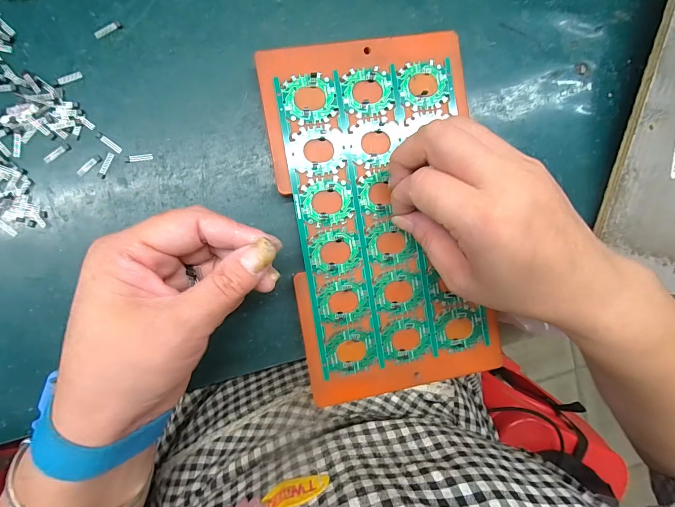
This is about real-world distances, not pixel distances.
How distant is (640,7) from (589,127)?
0.337ft

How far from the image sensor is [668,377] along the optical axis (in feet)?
0.583

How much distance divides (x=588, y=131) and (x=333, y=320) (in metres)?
0.247

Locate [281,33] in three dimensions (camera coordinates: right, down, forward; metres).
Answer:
(-0.039, -0.153, 0.233)

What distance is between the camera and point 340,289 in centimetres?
22.7

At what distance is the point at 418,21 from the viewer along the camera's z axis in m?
0.244

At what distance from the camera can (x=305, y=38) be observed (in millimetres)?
235

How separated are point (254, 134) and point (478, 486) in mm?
250

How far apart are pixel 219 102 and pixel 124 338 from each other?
164mm

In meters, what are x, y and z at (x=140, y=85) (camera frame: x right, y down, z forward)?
(-0.131, -0.112, 0.223)

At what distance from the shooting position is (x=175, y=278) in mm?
182

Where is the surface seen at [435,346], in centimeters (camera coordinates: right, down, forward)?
(6.9, 6.6, 23.6)

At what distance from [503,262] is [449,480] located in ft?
0.393

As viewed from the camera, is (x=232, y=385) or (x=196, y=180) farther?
(x=232, y=385)

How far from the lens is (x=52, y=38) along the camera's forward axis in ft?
0.711

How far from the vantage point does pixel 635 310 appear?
17.4cm

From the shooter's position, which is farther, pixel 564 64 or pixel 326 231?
pixel 564 64

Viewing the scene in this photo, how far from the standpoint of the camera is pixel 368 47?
0.743 ft

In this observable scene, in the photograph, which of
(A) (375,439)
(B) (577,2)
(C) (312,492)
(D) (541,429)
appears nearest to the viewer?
(C) (312,492)

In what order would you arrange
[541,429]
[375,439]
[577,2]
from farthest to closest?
[541,429] > [577,2] > [375,439]

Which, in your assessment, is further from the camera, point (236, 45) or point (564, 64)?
point (564, 64)

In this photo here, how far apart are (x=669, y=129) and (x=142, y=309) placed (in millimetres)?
364

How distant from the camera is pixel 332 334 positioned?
0.748ft
